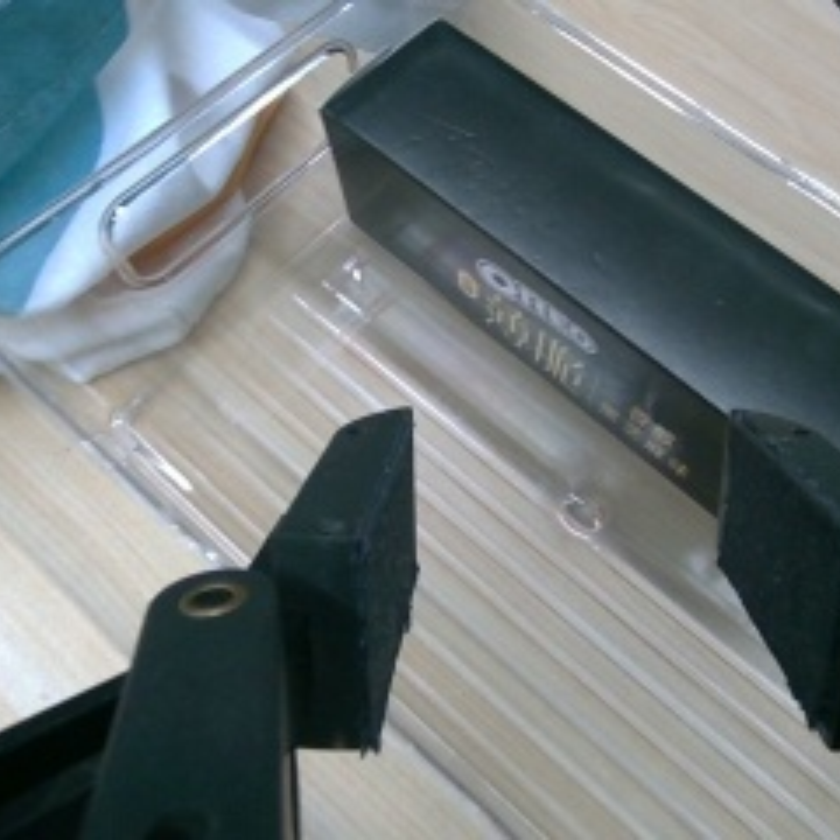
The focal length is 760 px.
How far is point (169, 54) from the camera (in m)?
0.224
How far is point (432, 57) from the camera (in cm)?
21.2
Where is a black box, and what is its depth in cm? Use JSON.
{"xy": [680, 327], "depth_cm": 18.4}
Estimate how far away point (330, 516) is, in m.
0.076
